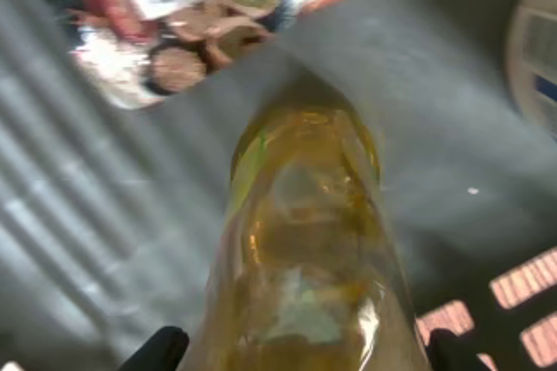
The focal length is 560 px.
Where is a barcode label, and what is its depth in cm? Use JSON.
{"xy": [552, 33], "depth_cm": 13.4}
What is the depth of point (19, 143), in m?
0.177
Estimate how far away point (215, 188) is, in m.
0.183
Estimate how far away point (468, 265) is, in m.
0.187
